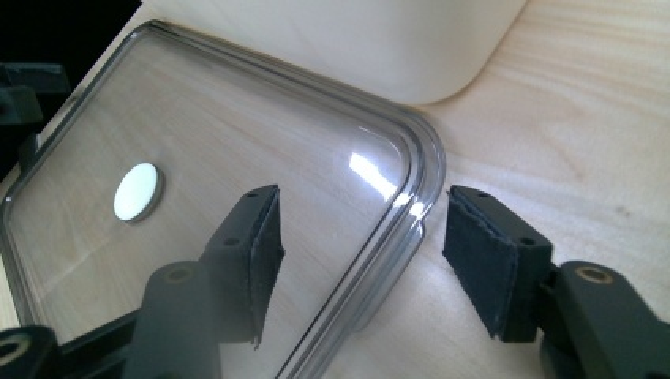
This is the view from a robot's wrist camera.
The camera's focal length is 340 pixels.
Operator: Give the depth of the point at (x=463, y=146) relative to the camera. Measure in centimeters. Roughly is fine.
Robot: 13 cm
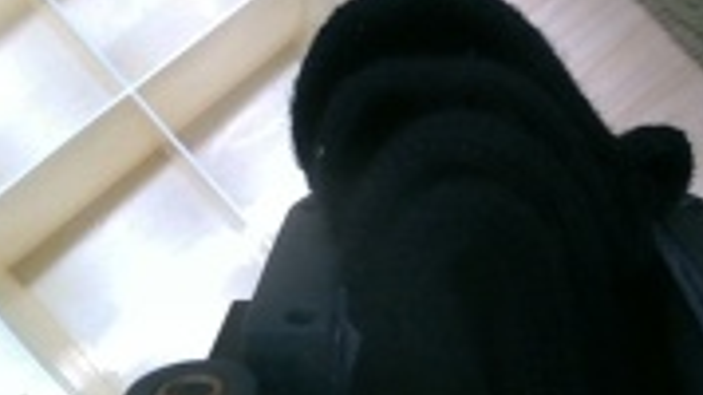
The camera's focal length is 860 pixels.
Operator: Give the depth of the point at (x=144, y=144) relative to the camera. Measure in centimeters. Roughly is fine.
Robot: 25 cm
